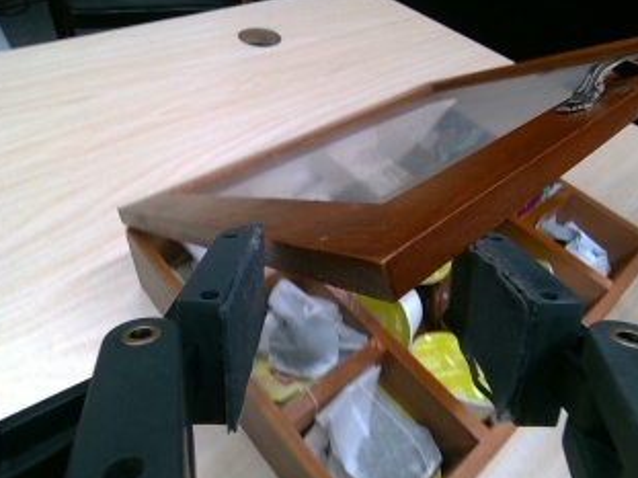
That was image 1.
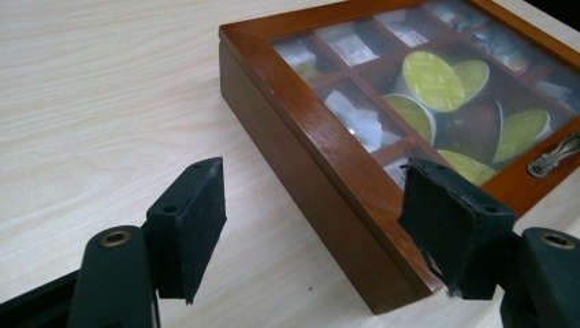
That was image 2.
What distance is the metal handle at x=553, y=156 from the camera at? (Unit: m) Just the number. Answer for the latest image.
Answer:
0.166
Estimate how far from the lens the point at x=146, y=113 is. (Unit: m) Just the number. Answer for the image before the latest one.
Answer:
0.385
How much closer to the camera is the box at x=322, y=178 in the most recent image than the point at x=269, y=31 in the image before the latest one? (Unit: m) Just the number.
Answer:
0.367
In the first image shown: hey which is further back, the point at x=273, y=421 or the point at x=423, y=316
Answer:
point at x=423, y=316
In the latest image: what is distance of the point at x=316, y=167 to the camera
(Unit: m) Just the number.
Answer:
0.157
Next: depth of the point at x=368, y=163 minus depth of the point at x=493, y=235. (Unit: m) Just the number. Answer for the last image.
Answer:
0.084
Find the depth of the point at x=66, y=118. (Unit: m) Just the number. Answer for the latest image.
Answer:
0.207
